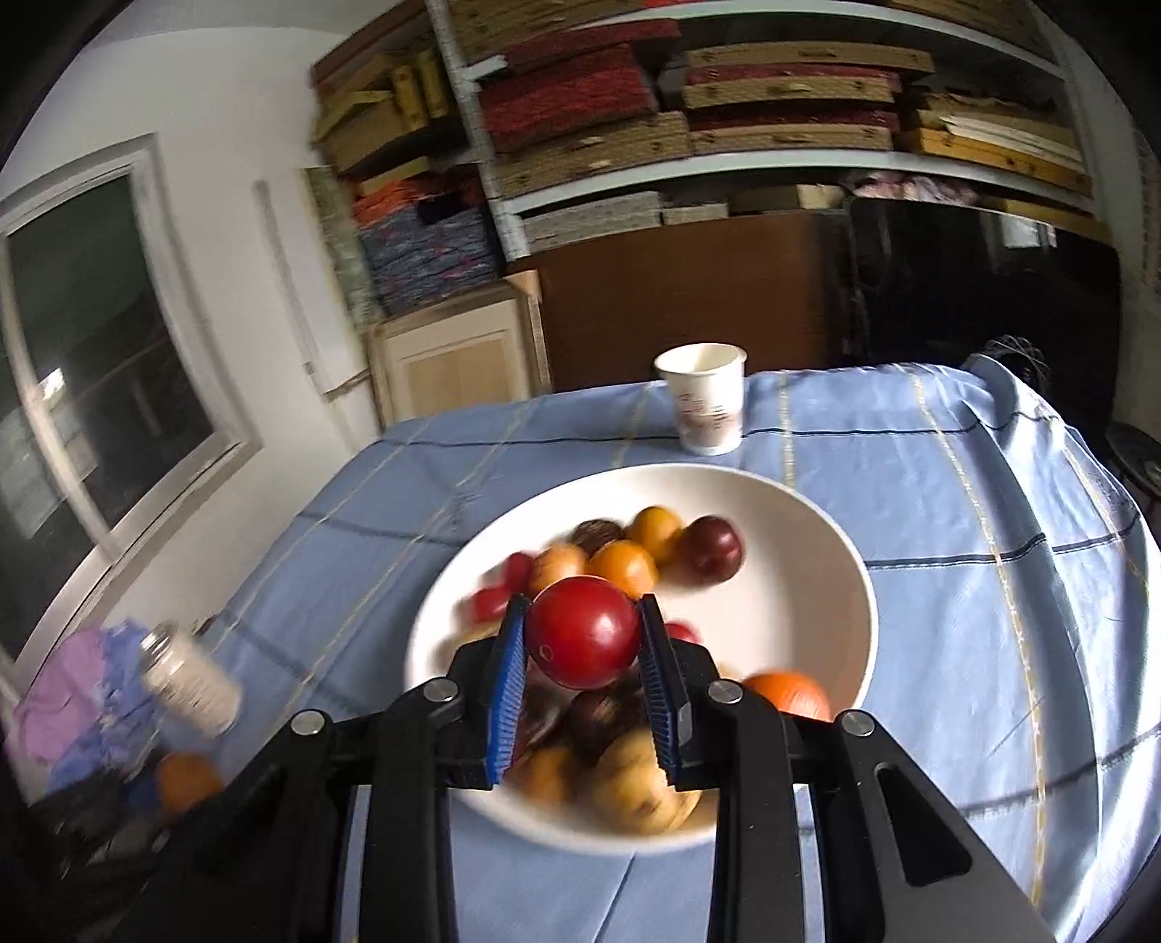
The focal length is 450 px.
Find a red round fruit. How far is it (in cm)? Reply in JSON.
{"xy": [582, 633], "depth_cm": 10.2}
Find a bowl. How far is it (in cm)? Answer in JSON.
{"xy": [834, 580], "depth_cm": 21.6}
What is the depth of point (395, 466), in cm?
53.0
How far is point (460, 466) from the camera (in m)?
0.487
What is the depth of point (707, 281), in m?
1.035
